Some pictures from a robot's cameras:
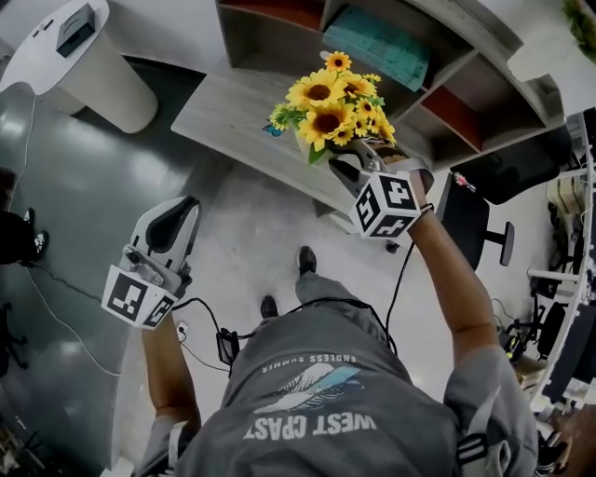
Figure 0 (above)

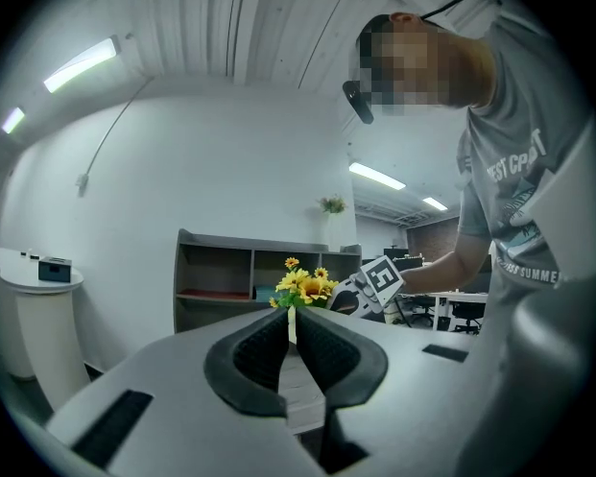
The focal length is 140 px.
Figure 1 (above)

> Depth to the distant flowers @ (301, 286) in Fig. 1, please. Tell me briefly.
31.5 cm.
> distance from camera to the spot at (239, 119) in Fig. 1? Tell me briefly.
I'd estimate 64.2 cm.
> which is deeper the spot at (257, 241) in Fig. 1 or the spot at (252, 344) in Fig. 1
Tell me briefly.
Looks like the spot at (257, 241) in Fig. 1.
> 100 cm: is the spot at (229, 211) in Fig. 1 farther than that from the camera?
Nope.
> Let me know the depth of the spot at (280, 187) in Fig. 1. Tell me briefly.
About 68.3 cm from the camera.
